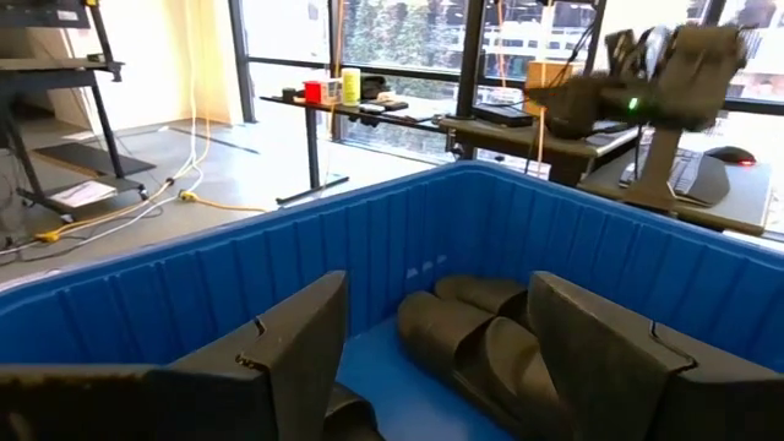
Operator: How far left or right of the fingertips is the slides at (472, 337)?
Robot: Right: 0.073 m.
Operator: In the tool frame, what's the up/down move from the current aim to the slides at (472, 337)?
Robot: Down: 0.211 m.
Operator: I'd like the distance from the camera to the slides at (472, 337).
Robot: 0.437 m.
